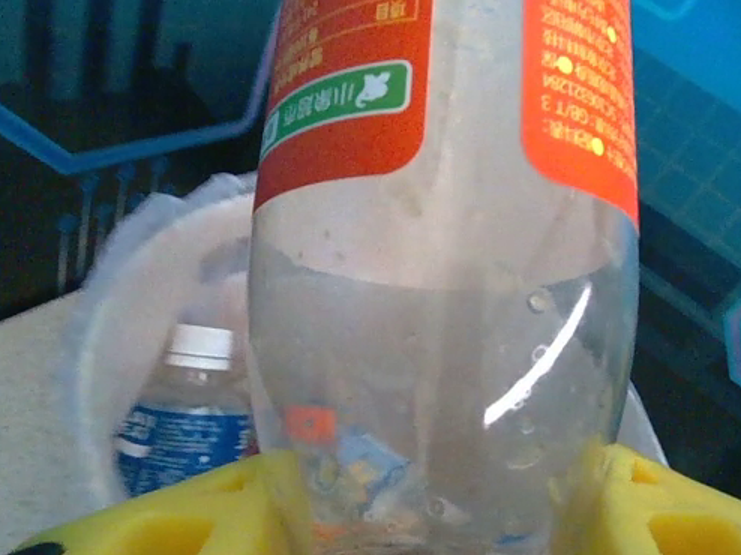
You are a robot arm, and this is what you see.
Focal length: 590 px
- camera to the orange label at pixel column 350, row 75 distance pls
Use mm.
= 73
- Lateral shift needed to align the end effector with the orange label at pixel column 350, row 75, in mm? Positive means right.
= -10
